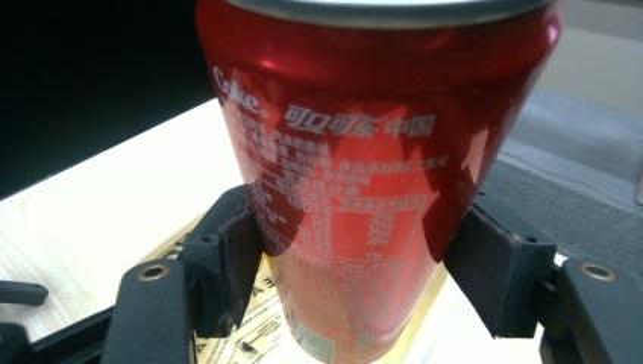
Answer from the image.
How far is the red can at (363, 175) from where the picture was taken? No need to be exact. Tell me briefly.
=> Estimated at 5 cm.
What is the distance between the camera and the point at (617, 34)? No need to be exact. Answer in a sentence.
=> It's 107 cm away.
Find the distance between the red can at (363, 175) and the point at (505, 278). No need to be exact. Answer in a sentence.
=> I get 5 cm.
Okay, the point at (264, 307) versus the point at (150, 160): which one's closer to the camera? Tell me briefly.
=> The point at (264, 307).
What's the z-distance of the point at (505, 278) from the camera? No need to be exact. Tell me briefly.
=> 7 cm or so.
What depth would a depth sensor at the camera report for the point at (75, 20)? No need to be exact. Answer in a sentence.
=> Its depth is about 77 cm.
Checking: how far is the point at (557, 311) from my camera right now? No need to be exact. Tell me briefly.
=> Looks like 6 cm.
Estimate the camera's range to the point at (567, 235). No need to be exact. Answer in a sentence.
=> It's about 117 cm away.
